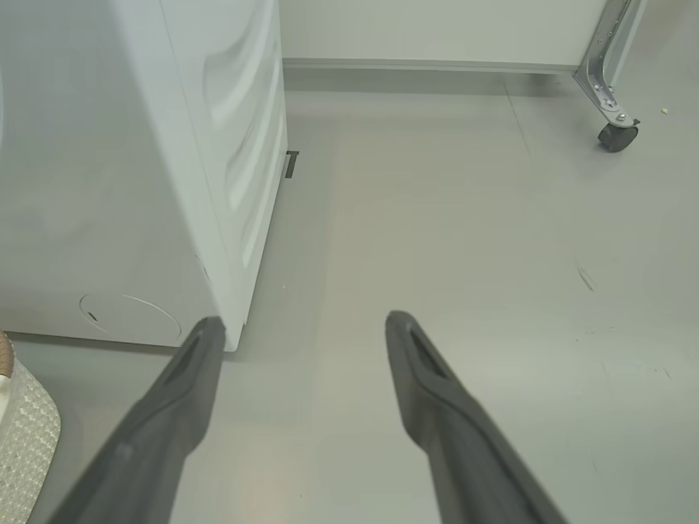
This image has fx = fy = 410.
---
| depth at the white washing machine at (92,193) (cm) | 27.4 |
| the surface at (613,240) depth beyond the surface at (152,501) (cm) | 57.4 |
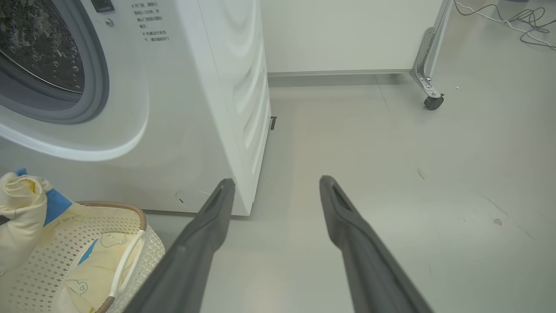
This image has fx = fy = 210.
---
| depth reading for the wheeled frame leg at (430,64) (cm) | 83.7 |
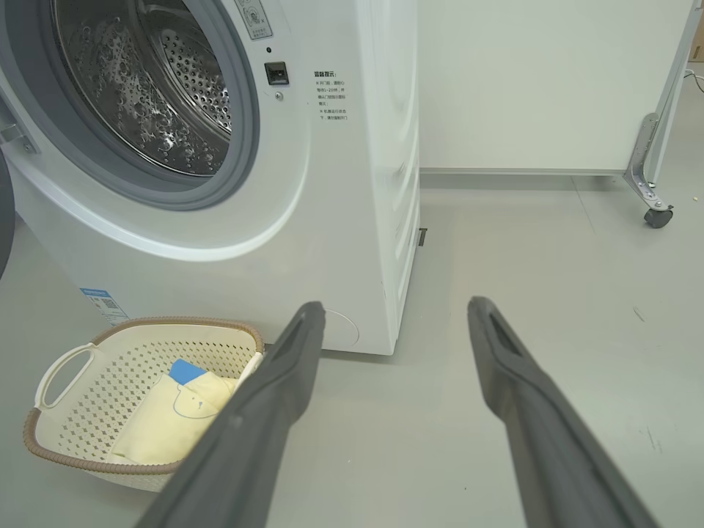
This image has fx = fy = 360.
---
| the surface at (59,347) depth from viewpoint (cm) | 79.0 |
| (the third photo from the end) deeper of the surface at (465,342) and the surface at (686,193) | surface at (686,193) |
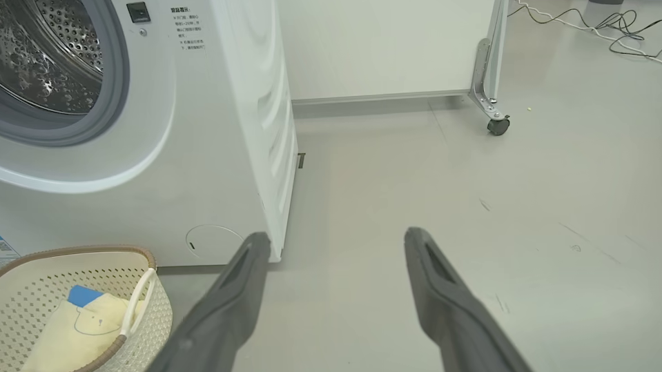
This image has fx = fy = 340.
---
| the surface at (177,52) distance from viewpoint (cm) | 40.9 |
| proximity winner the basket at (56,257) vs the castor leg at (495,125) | basket |
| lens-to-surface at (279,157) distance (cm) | 69.9 |
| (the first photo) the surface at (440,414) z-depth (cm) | 8.5 |
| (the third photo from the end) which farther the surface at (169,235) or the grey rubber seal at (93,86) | surface at (169,235) |
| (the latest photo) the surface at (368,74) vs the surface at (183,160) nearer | surface at (183,160) |
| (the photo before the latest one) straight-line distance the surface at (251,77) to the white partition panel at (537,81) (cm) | 74.4 |
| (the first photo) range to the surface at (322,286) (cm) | 55.6 |
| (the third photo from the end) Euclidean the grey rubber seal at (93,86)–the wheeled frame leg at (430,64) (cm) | 105.5 |
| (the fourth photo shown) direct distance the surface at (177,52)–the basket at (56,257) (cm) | 41.8 |
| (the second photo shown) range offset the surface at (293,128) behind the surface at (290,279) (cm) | 32.8 |
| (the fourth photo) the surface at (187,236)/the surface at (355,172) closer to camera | surface at (187,236) |
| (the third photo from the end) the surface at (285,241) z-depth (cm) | 48.8 |
